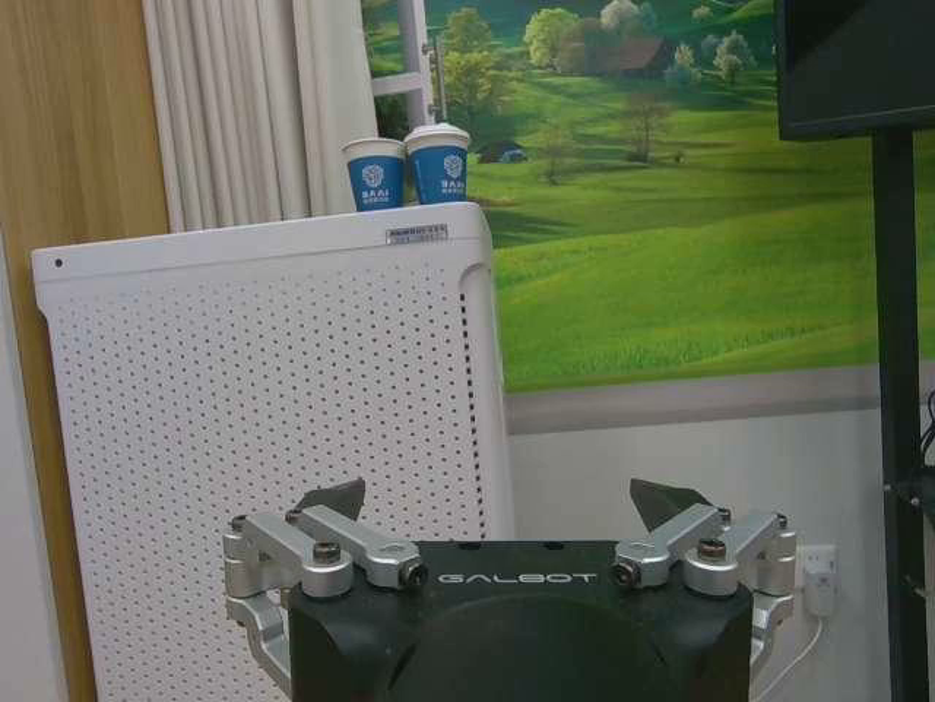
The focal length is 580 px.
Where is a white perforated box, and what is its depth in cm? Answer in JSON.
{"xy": [244, 369], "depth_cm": 68.3}
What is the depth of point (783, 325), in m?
1.074
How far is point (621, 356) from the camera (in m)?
1.111
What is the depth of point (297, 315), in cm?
67.0
